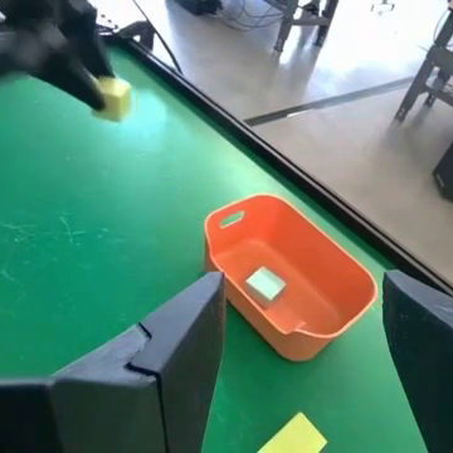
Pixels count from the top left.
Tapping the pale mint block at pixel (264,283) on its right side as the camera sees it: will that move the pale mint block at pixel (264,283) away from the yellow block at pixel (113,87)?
no
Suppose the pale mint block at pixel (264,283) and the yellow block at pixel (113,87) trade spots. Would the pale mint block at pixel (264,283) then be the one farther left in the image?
yes
